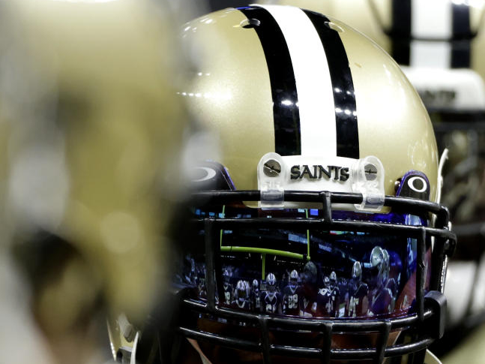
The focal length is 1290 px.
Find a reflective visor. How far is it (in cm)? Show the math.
Pixel: (308, 266)
Edges: (182, 260), (429, 271)
Apparent size = √((429 - 182)² + (271 - 260)²) = 247 px
Actual size ≈ 22.0 cm
Depth = focal length × actual size / apparent size = 1290 × 22.0 / 247 = 114.9 cm
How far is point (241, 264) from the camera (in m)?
1.14
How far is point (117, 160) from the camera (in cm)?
76.7
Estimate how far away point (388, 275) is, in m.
1.16
